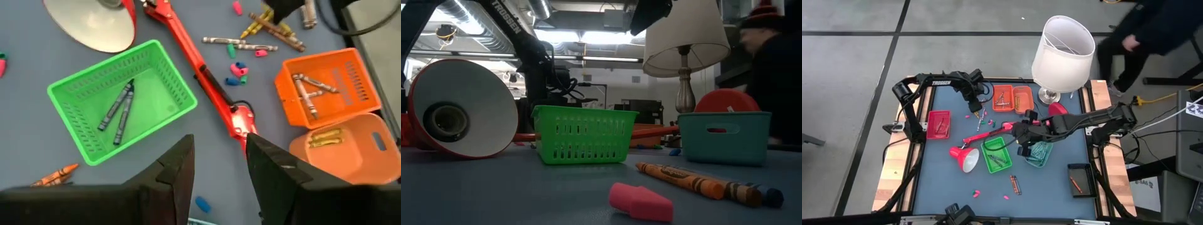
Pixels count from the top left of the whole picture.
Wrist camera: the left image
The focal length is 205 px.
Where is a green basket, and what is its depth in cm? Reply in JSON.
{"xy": [169, 69], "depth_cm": 28.4}
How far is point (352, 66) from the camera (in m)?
0.358
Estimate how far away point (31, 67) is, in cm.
29.5
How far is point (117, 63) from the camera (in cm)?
27.4
